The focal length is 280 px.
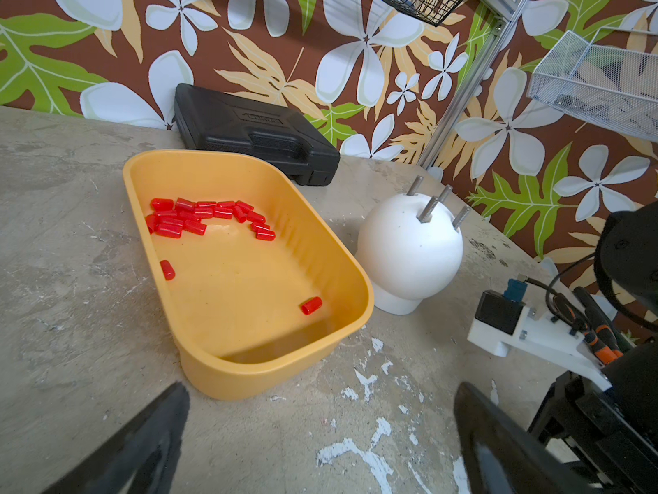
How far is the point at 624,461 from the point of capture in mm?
167

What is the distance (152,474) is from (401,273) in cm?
24.4

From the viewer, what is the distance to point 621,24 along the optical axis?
1.779ft

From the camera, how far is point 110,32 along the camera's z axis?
1.218 ft

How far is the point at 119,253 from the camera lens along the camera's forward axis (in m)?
0.252

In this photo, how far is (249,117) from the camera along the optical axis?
0.434 m

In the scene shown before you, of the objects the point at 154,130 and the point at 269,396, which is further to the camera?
the point at 154,130

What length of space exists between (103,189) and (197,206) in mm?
99

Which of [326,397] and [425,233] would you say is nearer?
[326,397]

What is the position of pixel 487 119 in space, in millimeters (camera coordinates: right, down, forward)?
(432, -327, 756)

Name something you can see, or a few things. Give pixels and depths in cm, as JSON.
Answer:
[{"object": "white dome", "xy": [409, 256], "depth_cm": 27.8}, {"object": "orange tray", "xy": [257, 376], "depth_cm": 15.9}]

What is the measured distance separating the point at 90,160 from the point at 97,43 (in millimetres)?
176

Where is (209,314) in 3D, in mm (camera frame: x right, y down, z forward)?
(-103, 55, 239)

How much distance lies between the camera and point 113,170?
1.078 feet

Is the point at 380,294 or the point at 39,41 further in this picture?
the point at 39,41

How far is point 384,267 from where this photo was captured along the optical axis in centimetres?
29.5

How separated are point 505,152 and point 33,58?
0.929 metres

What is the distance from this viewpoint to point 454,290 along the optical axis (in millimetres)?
417
